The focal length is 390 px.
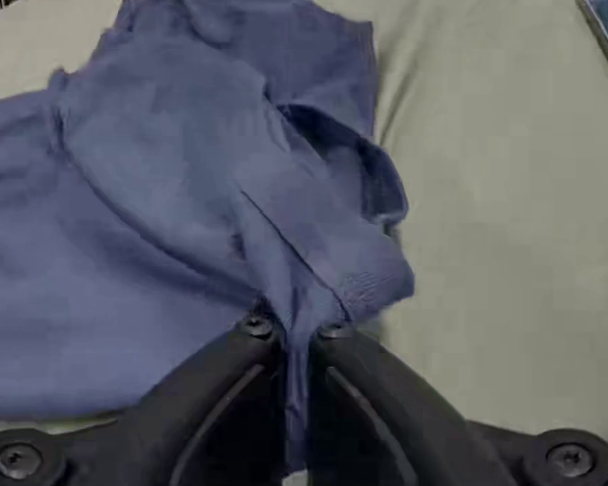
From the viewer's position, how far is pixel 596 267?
0.417ft

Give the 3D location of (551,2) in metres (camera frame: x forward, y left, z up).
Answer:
(0.181, -0.166, 0.142)

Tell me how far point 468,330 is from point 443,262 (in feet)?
0.095

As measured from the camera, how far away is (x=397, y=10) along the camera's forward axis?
0.715 feet

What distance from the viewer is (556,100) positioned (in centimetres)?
15.8

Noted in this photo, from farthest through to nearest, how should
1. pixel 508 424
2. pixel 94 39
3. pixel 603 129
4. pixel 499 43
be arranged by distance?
1. pixel 94 39
2. pixel 499 43
3. pixel 603 129
4. pixel 508 424

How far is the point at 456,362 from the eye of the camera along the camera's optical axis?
133 millimetres

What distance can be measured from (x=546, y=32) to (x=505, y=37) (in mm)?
28

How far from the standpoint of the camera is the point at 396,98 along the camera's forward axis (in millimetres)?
187

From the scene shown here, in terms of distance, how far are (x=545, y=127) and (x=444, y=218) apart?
0.069 metres

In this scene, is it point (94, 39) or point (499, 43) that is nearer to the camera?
point (499, 43)

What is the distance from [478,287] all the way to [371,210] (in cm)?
5.2

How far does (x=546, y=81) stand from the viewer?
16.4 cm

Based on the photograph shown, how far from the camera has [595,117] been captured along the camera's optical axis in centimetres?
14.7

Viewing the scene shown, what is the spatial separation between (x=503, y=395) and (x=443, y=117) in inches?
5.06

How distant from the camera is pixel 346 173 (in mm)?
146

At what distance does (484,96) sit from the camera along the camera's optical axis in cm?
17.2

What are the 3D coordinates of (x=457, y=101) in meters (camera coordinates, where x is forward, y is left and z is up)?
(0.176, -0.079, 0.068)

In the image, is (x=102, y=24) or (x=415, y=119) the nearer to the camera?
(x=415, y=119)

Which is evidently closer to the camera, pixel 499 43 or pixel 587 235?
pixel 587 235

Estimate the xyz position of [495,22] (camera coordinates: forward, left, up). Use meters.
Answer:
(0.189, -0.120, 0.127)

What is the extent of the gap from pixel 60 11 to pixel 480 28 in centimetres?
62.1

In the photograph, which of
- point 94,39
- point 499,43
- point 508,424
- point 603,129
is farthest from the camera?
point 94,39
